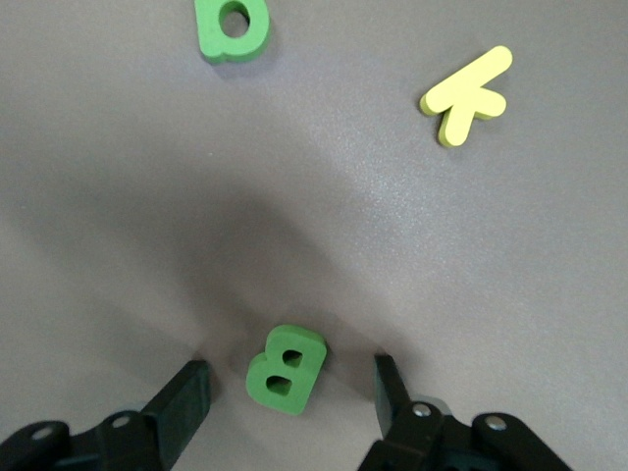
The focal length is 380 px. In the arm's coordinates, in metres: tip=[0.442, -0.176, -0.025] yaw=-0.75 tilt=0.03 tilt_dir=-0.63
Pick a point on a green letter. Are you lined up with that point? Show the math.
Green letter: pixel (219, 48)
Spot straight below the gripper: (291, 375)
Gap right in the image ≈ -0.020 m
Gap up in the image ≈ 0.126 m
Image right, in the arm's axes = (cos(yaw), sin(yaw)) = (cos(-0.75), sin(-0.75)) = (0.732, -0.682)
Image up, in the arm's axes = (-sin(yaw), cos(yaw)) = (0.682, 0.732)
Move = gap right × image right + gap up × image up = -0.020 × (0.732, -0.682) + 0.126 × (0.682, 0.732) = (0.071, 0.106) m
Goal = tip + move = (0.442, -0.176) + (0.071, 0.106) = (0.513, -0.070) m
Length of the move = √(0.071² + 0.106²) = 0.128 m
Lined up (within 0.02 m)? 0.128 ≥ 0.02, so no
